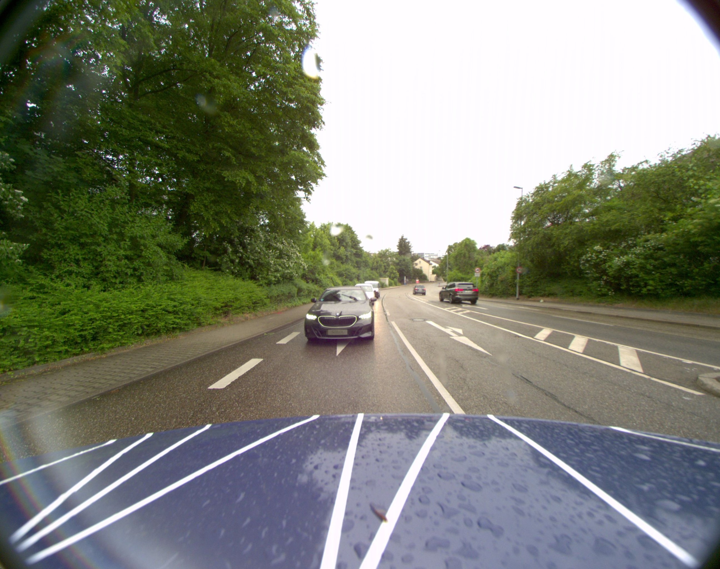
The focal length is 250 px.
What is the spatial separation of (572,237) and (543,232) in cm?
164

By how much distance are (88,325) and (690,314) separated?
68.1ft

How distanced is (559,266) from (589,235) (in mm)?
4944

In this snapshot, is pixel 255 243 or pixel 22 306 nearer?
pixel 22 306

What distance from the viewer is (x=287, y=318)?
37.5ft

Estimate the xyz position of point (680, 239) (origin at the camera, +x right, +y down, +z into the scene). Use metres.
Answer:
(14.65, -2.20, 11.60)

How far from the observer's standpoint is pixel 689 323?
10081mm

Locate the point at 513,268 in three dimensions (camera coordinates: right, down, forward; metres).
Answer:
(14.38, -1.76, 23.90)

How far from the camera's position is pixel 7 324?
13.5 ft

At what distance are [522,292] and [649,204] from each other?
1186 centimetres

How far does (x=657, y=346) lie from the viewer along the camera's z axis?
254 inches

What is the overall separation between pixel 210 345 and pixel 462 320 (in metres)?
9.66

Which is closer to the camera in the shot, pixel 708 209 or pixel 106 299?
pixel 106 299

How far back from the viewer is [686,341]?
24.2 ft

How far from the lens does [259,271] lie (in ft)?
41.1

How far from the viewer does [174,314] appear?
6.77 metres

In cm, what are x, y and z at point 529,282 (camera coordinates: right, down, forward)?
(1474, -45, 2217)

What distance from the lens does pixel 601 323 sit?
10.6 metres

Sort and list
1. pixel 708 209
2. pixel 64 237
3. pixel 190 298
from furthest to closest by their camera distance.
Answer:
pixel 708 209 → pixel 190 298 → pixel 64 237

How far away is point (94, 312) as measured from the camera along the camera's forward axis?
5.21m

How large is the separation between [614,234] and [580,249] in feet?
9.67

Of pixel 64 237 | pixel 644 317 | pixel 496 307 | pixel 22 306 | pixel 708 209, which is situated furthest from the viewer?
pixel 496 307

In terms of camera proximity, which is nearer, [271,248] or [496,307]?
[271,248]
